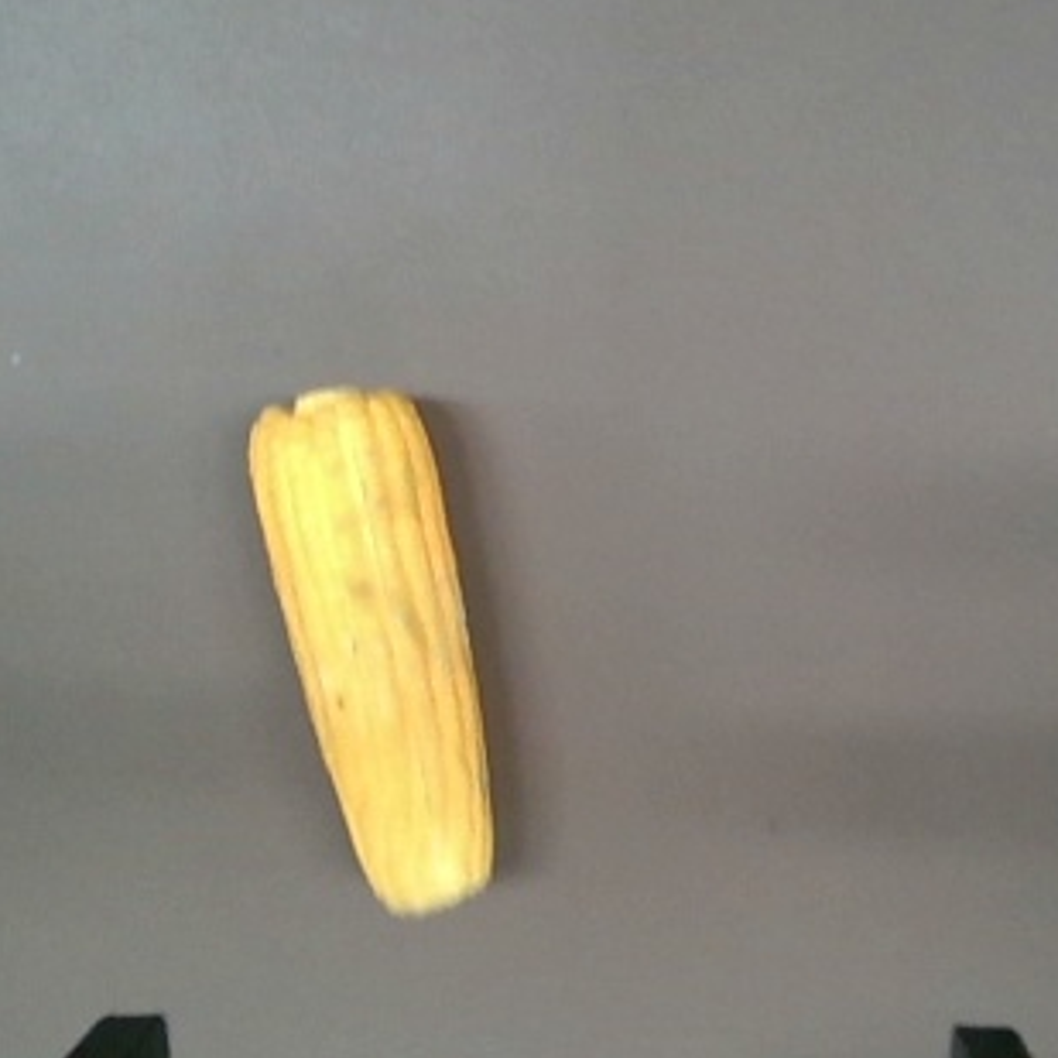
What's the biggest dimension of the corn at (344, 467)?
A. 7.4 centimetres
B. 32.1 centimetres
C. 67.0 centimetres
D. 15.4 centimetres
D. 15.4 centimetres
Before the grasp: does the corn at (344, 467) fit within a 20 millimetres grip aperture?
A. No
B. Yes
A. No
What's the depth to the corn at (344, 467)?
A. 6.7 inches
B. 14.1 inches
B. 14.1 inches
